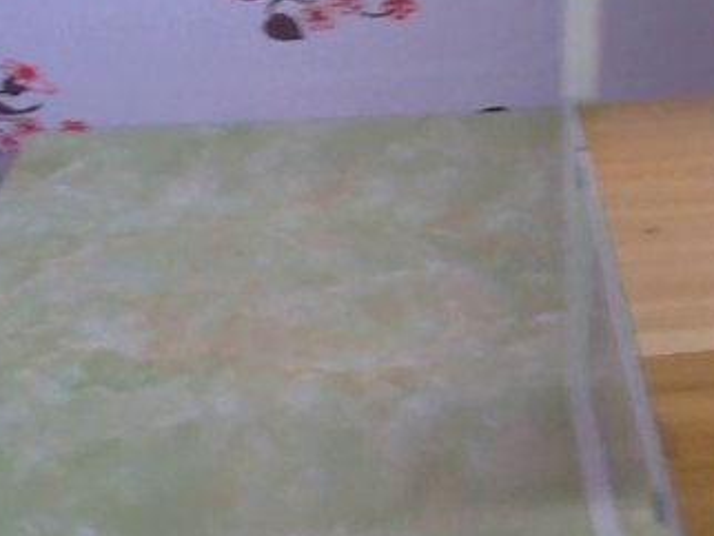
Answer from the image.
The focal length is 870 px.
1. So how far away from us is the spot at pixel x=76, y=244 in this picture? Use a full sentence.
The z-distance from the camera to the spot at pixel x=76, y=244 is 552mm.
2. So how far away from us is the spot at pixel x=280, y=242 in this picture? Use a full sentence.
The z-distance from the camera to the spot at pixel x=280, y=242 is 525mm.
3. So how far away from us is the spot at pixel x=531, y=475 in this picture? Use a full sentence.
The z-distance from the camera to the spot at pixel x=531, y=475 is 386mm.
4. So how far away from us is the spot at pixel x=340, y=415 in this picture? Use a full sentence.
The z-distance from the camera to the spot at pixel x=340, y=415 is 429mm.
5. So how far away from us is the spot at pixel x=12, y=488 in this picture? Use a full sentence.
The z-distance from the camera to the spot at pixel x=12, y=488 is 431mm.
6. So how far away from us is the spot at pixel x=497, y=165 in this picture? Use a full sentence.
The z-distance from the camera to the spot at pixel x=497, y=165 is 548mm.
